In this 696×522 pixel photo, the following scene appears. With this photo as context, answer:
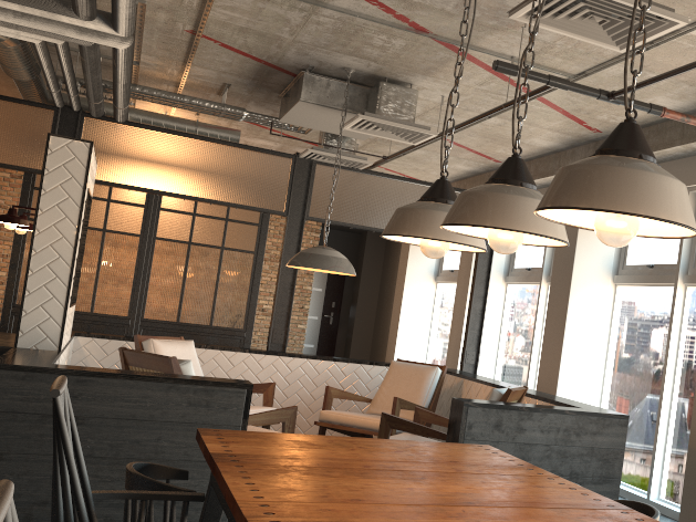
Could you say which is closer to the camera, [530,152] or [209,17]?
[209,17]

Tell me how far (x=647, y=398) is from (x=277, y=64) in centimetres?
399

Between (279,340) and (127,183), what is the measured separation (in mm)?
1937

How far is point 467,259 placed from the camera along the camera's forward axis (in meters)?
11.1

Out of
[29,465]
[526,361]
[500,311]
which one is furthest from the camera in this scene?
[500,311]

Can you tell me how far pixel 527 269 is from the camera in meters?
10.4

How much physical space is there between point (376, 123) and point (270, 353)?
2.61m

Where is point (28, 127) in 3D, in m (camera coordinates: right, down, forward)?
(-2.59, -1.13, 9.32)

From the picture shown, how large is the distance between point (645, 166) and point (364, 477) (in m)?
1.53

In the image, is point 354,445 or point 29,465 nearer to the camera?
point 354,445

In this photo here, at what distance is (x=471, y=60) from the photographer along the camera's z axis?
6482 mm

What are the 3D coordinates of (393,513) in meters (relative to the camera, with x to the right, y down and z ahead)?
(0.11, 0.65, 2.44)

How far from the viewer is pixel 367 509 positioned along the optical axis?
2.48m

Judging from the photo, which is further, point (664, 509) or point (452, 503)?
point (664, 509)

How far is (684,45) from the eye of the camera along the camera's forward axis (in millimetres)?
5205

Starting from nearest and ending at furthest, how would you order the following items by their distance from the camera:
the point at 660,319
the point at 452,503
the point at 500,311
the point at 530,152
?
the point at 452,503
the point at 660,319
the point at 530,152
the point at 500,311

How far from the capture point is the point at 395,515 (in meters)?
2.42

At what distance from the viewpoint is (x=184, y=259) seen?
10.6 meters

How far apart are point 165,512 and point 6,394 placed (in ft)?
6.92

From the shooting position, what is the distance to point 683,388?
22.8ft

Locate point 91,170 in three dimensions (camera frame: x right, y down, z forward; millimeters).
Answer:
(-1546, -564, 6791)

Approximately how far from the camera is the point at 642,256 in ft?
26.2

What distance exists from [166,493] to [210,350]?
5.95 m
